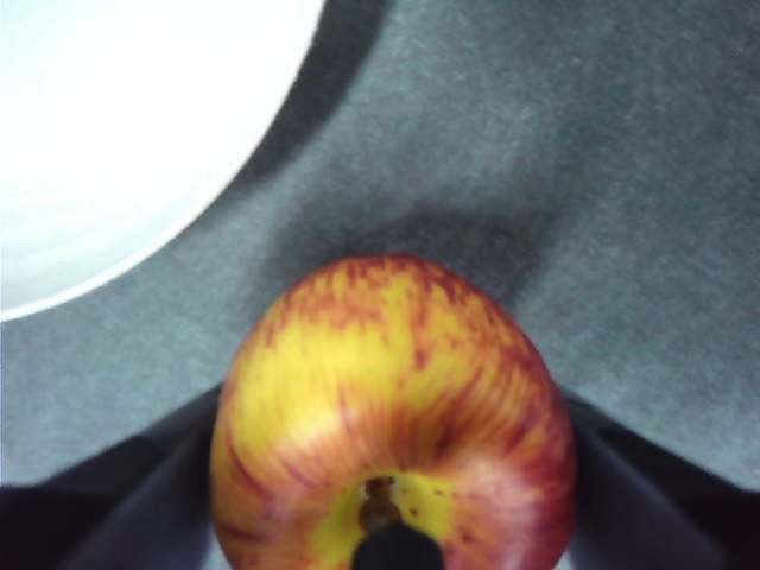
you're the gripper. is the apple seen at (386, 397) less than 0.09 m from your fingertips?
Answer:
Yes.
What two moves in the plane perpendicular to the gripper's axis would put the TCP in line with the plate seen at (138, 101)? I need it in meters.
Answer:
To line the gripper up with the plate seen at (138, 101) in its own frame, it should move 0.059 m to the left and 0.067 m up.
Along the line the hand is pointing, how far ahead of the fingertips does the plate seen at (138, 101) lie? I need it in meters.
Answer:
Close to 0.018 m.
